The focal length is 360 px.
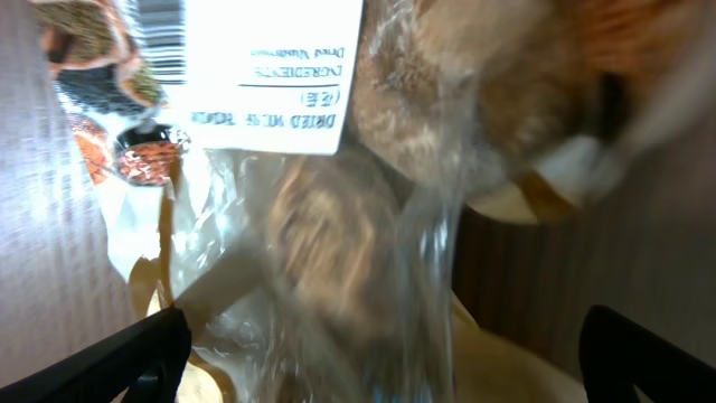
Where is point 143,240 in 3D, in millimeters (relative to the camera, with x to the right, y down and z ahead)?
(-50, 9, 84)

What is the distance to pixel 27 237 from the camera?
0.338 ft

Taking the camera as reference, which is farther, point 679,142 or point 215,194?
point 679,142

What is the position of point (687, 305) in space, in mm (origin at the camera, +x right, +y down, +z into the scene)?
(122, 38, 134)

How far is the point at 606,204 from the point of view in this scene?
0.12m

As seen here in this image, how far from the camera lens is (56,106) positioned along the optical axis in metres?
0.10

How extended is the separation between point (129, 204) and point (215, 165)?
2.3 cm

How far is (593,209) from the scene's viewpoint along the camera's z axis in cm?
11.9

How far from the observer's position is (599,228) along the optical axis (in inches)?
4.77

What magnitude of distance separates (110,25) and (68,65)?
1.2 cm

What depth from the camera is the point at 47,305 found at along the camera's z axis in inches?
4.30

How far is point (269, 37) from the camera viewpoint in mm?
63

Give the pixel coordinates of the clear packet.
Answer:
(337, 191)

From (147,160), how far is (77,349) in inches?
3.06

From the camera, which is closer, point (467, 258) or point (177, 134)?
point (177, 134)

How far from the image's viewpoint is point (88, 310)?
11.1 centimetres
